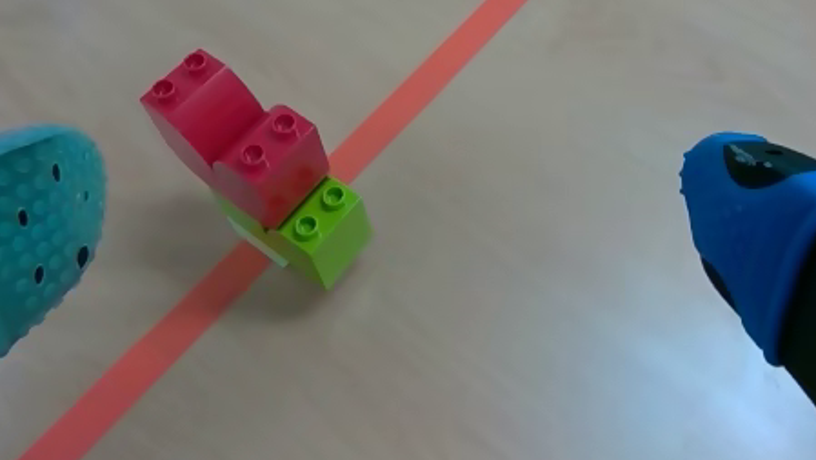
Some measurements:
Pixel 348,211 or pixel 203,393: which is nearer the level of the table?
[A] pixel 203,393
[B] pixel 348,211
A
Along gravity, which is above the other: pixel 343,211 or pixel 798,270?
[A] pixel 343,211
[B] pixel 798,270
B
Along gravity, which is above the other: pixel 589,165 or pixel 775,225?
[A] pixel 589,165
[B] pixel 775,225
B
